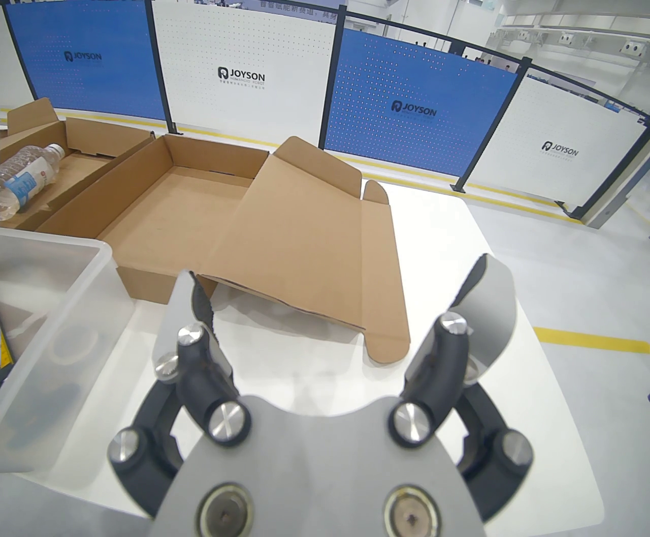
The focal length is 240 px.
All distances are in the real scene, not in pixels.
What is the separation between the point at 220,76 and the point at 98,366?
253.5cm

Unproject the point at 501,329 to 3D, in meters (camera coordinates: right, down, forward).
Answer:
(0.060, 0.024, 0.081)

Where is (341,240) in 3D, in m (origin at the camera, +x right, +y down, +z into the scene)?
(0.028, -0.028, 0.395)

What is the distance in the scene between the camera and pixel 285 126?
2.301 meters

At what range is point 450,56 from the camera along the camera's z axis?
1756 mm

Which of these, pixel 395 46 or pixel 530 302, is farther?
pixel 395 46

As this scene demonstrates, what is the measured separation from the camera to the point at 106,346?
244 mm

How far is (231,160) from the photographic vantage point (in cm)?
48.6

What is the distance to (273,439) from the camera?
2.19 inches

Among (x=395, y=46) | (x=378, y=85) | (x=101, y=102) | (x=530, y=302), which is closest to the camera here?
(x=530, y=302)

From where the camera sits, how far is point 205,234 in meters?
0.386

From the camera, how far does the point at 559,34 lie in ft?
6.948

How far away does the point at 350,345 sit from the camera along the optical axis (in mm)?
301

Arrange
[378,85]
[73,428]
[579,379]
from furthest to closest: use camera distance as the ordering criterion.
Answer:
[378,85]
[579,379]
[73,428]

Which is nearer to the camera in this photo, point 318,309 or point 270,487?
point 270,487

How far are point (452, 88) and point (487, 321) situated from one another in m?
2.501

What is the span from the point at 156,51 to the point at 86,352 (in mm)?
2769

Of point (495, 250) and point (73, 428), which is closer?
point (73, 428)

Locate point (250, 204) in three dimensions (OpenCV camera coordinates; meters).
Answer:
(-0.108, -0.079, 0.354)

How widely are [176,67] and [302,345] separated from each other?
2738mm

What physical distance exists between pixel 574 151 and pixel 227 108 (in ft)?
10.604

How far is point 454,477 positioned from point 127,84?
322.4cm

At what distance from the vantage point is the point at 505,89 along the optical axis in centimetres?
185.1
